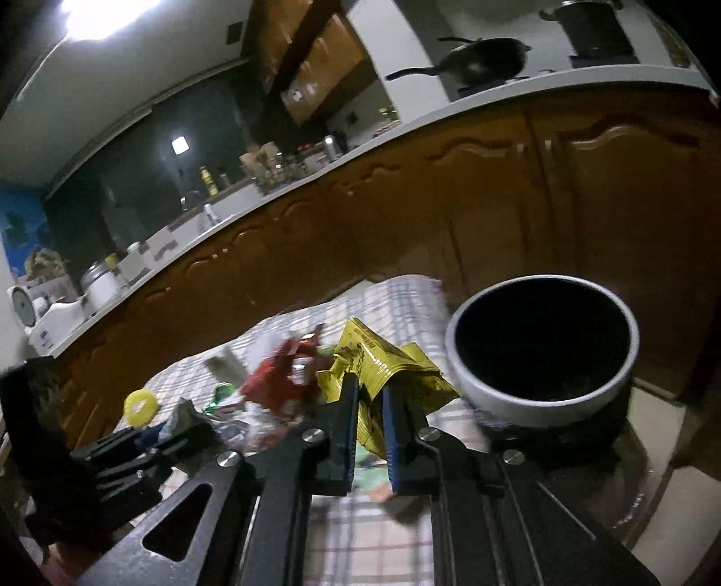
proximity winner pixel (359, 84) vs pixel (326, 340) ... pixel (326, 340)
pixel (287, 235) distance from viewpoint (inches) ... 56.6
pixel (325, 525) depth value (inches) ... 6.4
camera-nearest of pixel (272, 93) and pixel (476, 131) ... pixel (476, 131)
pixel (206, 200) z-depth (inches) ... 60.9
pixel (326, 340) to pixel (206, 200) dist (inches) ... 67.4
